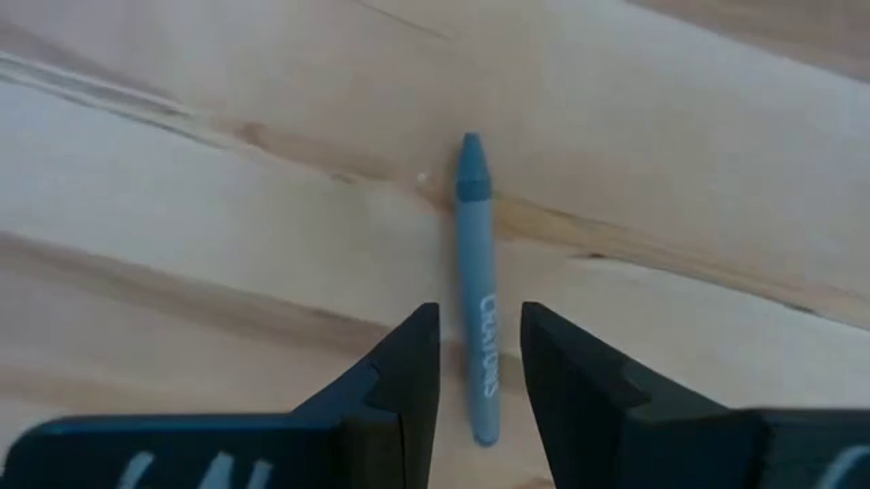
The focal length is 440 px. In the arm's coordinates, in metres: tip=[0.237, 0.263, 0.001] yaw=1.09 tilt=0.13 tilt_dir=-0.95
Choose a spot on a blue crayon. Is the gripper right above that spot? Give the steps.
Blue crayon: at (475, 285)
Spot straight below the gripper: (486, 316)
Offset right in the picture ≈ -0.002 m
Offset up in the picture ≈ 0.009 m
Picture right, in the arm's axes = (cos(yaw), sin(yaw)) = (cos(1.09), sin(1.09)) = (0.462, 0.887)
Picture up, in the arm's axes = (-sin(yaw), cos(yaw)) = (-0.887, 0.462)
Move = offset right × picture right + offset up × picture up = -0.002 × (0.462, 0.887) + 0.009 × (-0.887, 0.462) = (-0.009, 0.002) m
New position = tip + move = (0.237, 0.263) + (-0.009, 0.002) = (0.228, 0.265) m
Distance to move = √((-0.009)² + 0.002²) = 0.009 m
Lined up (within 0.02 m)? 0.009 < 0.02, so yes
